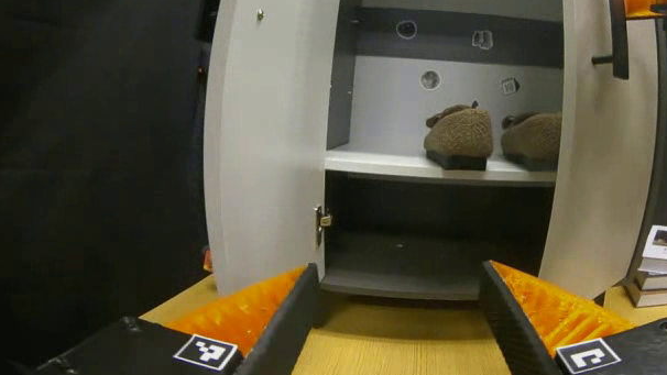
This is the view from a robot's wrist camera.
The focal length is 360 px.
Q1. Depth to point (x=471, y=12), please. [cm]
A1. The depth is 57.1 cm.

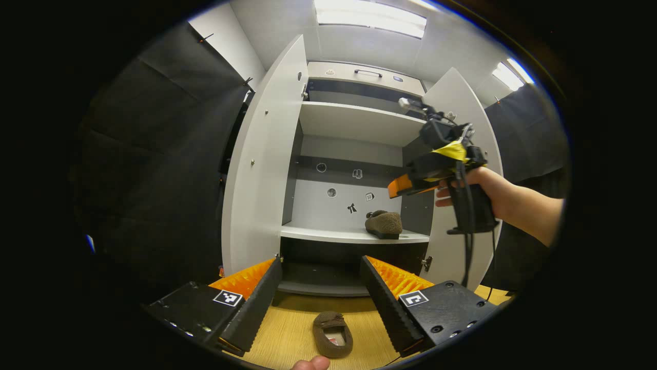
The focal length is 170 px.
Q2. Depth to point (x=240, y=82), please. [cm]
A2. The depth is 76.7 cm.

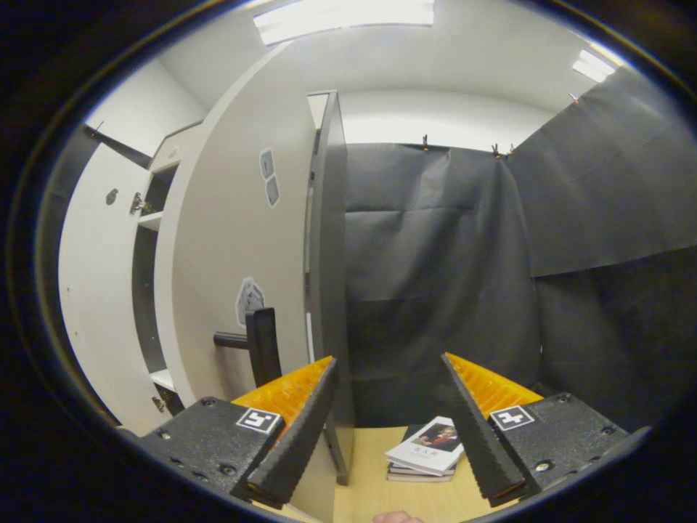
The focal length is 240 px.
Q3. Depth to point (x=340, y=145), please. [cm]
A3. The depth is 51.6 cm.

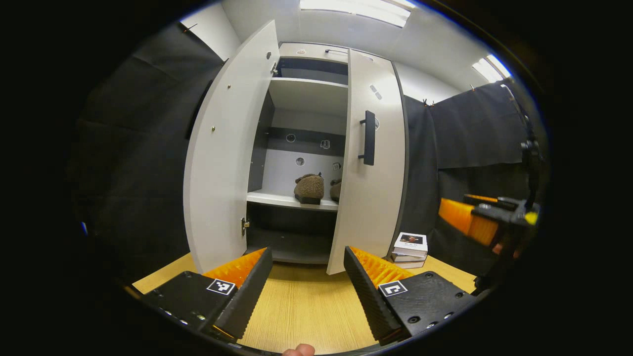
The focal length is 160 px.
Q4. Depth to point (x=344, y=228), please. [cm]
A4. The depth is 30.2 cm.

